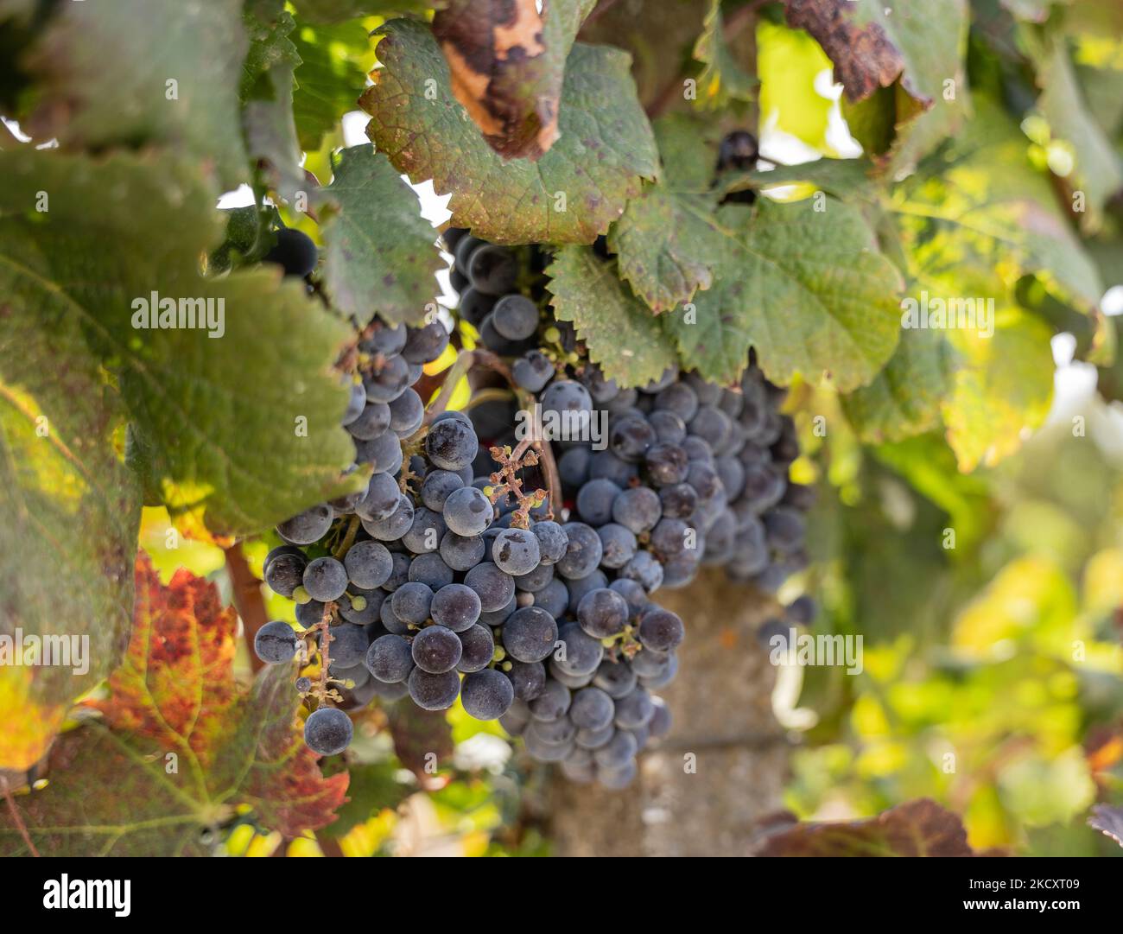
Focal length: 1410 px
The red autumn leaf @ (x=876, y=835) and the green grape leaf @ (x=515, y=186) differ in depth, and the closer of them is the green grape leaf.
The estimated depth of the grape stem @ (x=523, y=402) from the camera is 39.1 cm.
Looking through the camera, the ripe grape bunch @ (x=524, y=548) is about 35.5 cm away.
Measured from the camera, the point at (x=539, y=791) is 51.0 cm away.
